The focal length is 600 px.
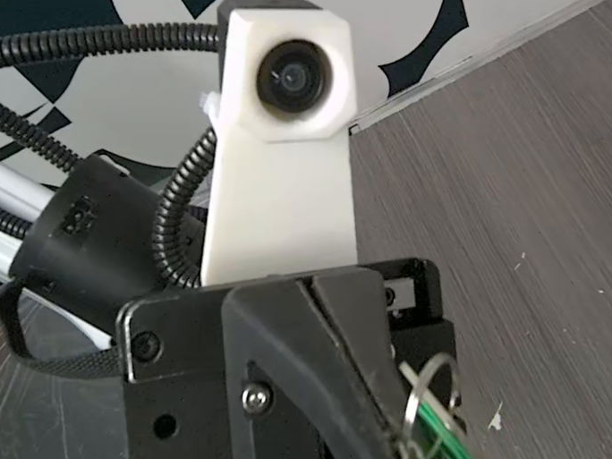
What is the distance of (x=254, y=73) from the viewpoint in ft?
0.526

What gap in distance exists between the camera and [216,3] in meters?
0.577

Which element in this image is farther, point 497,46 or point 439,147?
point 497,46

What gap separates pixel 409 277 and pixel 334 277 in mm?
46

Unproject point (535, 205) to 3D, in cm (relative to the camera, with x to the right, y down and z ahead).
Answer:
(20.7, -2.0, 51.8)

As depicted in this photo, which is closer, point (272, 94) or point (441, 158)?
point (272, 94)

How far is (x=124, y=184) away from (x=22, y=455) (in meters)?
0.459

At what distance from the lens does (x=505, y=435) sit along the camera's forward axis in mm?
443

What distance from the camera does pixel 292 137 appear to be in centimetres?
17.2

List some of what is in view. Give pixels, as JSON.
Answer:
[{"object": "green key", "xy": [452, 444]}]

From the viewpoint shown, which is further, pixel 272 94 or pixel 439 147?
pixel 439 147

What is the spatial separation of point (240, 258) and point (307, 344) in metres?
0.051

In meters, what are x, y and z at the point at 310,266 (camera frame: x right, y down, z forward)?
(0.003, 0.010, 0.192)

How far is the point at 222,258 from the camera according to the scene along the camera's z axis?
0.187 m

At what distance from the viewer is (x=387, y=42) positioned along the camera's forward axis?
0.658 meters

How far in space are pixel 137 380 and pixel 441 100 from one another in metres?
0.515

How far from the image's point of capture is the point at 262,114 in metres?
0.167

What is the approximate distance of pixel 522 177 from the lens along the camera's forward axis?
536 mm
